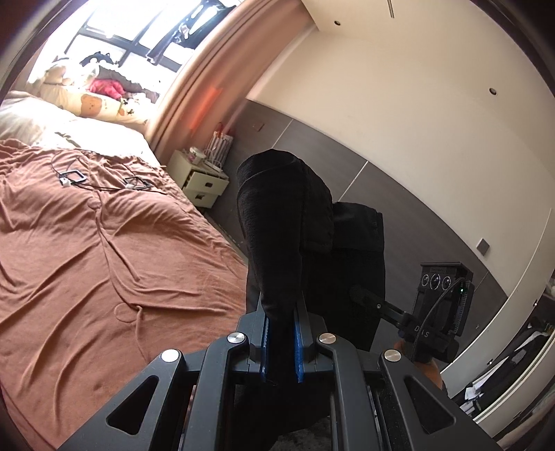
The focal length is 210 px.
**Question:** Report the depth value at the spot at pixel column 372, row 164. I need it in metres. Answer in JSON.
**Answer:** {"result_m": 1.266}

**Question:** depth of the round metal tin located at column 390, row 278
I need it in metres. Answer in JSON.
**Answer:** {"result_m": null}

**Question:** The spot at pixel column 167, row 207: less than 1 m from camera? Answer in JSON.
**Answer:** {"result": true}

**Question:** From the bed located at column 104, row 260, how far is the spot at pixel column 213, row 256 (metres)? Answer in JSON.
**Answer:** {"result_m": 0.356}

